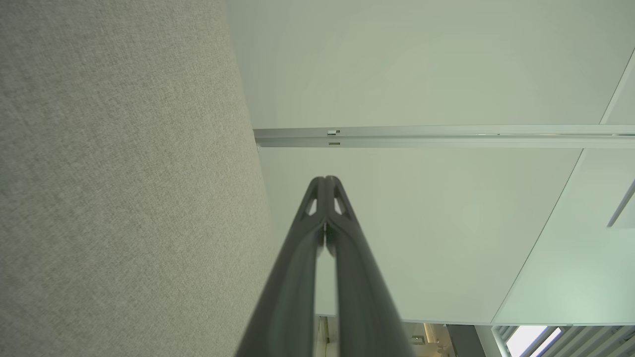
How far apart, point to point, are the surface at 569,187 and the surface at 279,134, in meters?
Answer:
About 0.816 m.
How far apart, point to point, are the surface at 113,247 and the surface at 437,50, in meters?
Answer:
About 0.612 m.
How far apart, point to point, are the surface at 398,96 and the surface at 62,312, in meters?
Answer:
About 0.617 m.
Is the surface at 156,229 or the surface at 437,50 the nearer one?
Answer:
The surface at 156,229.
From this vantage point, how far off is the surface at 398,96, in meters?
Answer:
About 0.576 m.
